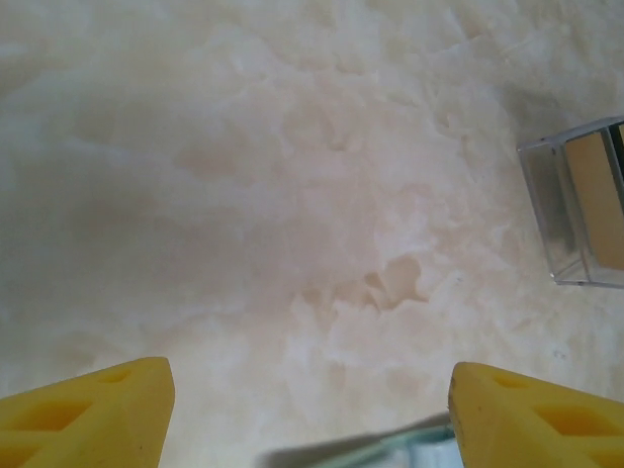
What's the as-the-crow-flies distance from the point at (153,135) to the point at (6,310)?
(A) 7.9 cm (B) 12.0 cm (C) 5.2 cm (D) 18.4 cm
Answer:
A
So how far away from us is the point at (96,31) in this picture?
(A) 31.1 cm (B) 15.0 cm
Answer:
B
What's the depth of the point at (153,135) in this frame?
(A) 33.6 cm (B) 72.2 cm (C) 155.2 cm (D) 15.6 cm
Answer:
D
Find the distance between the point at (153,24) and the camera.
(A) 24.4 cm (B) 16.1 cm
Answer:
B
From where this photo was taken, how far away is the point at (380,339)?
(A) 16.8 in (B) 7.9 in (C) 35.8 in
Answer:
B
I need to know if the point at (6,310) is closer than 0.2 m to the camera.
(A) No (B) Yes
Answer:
B
